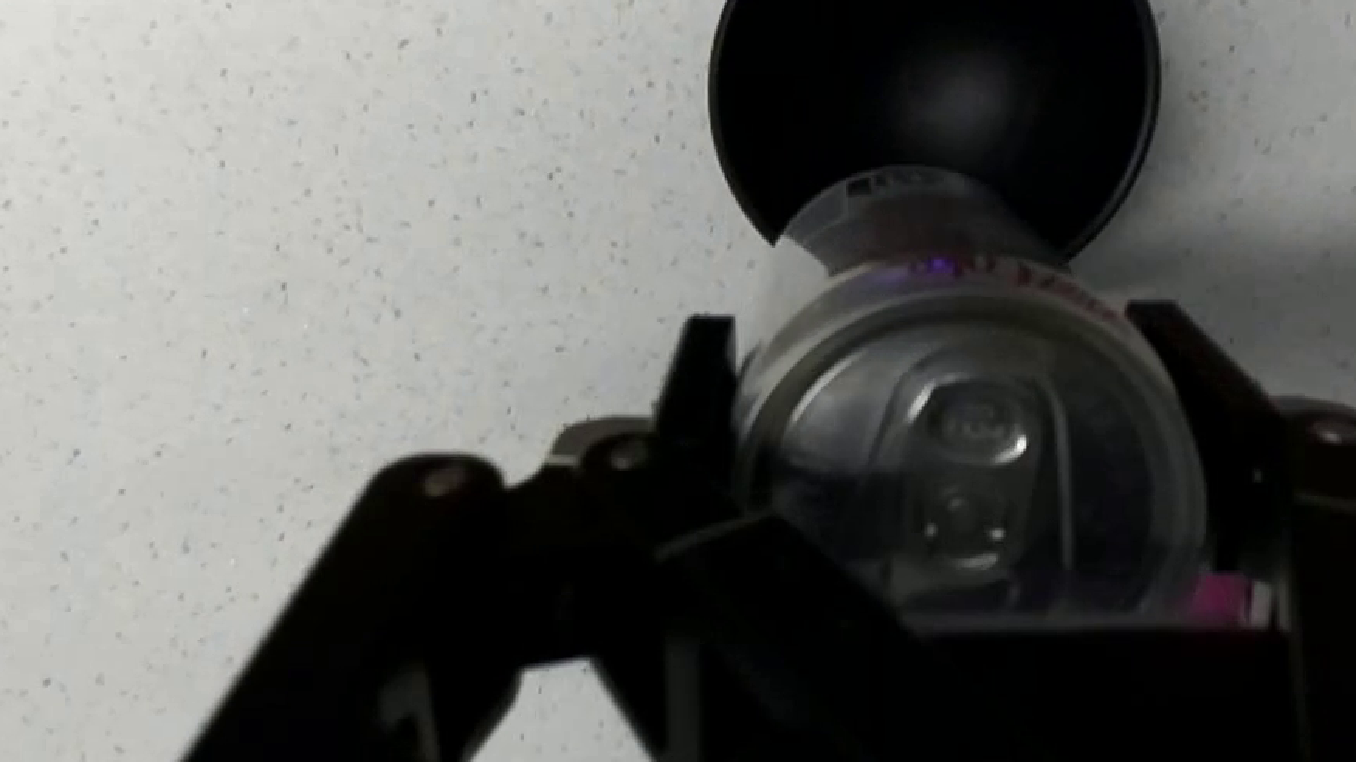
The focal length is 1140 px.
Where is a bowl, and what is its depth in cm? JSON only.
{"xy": [927, 14], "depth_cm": 35.1}
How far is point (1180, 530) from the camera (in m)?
0.135
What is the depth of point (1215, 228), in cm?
37.3
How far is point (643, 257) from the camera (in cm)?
38.7
